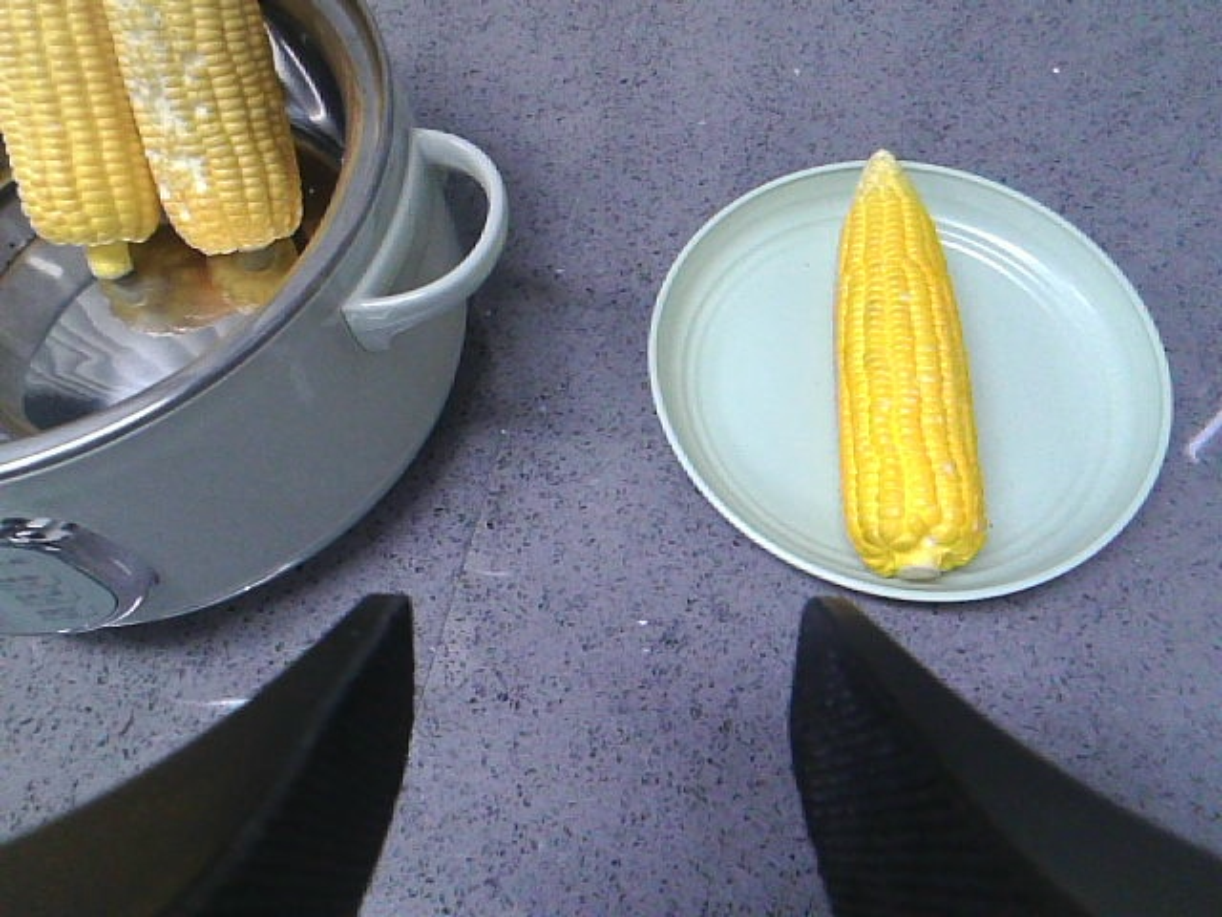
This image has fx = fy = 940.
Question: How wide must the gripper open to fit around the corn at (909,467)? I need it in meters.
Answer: About 0.045 meters

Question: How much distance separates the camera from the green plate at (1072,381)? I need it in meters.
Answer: About 0.380 meters

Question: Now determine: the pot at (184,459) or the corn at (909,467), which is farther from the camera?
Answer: The corn

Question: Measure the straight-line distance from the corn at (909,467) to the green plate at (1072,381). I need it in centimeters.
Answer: About 10.3 centimeters

